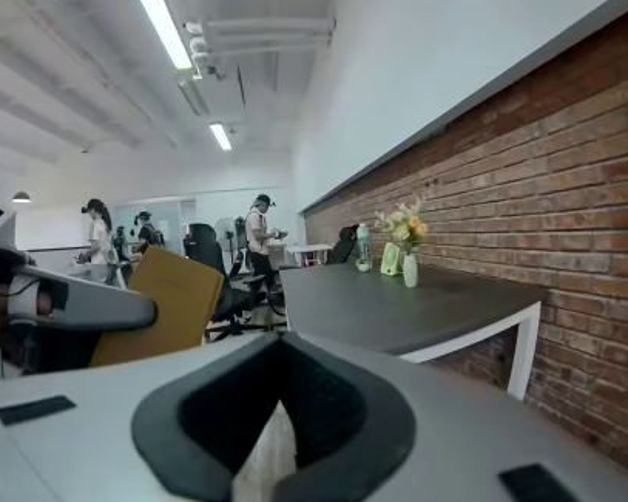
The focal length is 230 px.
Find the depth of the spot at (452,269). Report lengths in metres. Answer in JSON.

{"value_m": 1.10}

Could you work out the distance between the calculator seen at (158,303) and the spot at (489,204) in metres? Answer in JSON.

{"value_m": 1.09}

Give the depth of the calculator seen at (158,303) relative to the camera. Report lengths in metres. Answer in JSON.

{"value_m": 0.17}

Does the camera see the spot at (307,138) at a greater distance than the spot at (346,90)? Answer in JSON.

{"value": true}

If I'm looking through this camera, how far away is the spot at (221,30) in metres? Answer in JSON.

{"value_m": 1.43}

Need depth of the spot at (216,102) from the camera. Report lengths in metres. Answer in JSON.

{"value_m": 2.78}

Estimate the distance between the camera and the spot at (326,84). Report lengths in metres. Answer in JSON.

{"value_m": 2.18}

